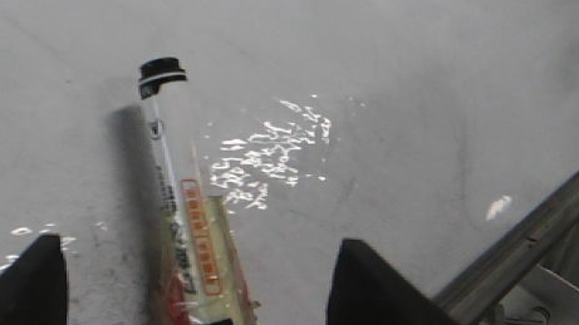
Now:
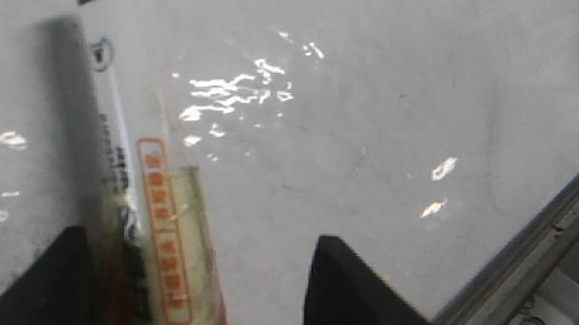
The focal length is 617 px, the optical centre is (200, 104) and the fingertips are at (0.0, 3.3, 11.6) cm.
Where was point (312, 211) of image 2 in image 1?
[312, 228]
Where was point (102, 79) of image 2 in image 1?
[157, 144]
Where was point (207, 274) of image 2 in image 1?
[230, 263]
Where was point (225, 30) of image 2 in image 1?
[240, 103]
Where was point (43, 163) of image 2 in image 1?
[124, 199]
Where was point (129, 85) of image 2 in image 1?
[175, 147]
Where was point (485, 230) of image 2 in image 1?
[462, 241]
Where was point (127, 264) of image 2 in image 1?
[178, 259]
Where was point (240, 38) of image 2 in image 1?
[251, 107]
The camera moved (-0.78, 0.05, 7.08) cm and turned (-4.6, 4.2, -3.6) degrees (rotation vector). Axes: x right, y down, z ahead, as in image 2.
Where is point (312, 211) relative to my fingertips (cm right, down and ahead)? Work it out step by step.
In image 1: (312, 228)
Lens distortion: small
With the camera's turn undone = (312, 228) rotated by (4.6, -4.2, 3.6) degrees = (258, 181)
Shift in x = 258 - 312 = -54 px
Pixels from centre = 258 - 200 = 58 px
Depth = (focal length · move right - pixels from centre · move ahead) / shift = (617 · (-0.78) - 58 · 7.08) / (-54) = (-481.26 - 410.64) / (-54) = -891.9 / (-54) = 16.5 cm
Right of the camera = (x - centre x) · depth / focal length = (312 - 200) · 16.5 / 617 = 3.0 cm
Down from the camera = (y - centre y) · depth / focal length = (211 - 104) · 16.5 / 617 = 2.9 cm
From the fingertips = (right, down, depth) - fingertips = (3.0, 2.9, 16.5) - (0.0, 3.3, 11.6) = (3.0, -0.4, 4.9) cm
Between the fingers? no
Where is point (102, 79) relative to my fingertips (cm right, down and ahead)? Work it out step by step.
In image 1: (157, 144)
Lens distortion: small
With the camera's turn undone = (157, 144) rotated by (4.6, -4.2, 3.6) degrees = (110, 90)
Shift in y = 90 - 79 = 11 px
Pixels from centre = 90 - 104 = -14 px
Depth = (focal length · move down - pixels from centre · move ahead) / shift = (617 · 0.05 - (-14) · 7.08) / 11 = (30.85 - (-99.12)) / 11 = 129.97 / 11 = 11.8 cm
Right of the camera = (x - centre x) · depth / focal length = (102 - 200) · 11.8 / 617 = -1.9 cm
Down from the camera = (y - centre y) · depth / focal length = (79 - 104) · 11.8 / 617 = -0.5 cm
From the fingertips = (right, down, depth) - fingertips = (-1.9, -0.5, 11.8) - (0.0, 3.3, 11.6) = (-1.9, -3.8, 0.2) cm
Between the fingers? no
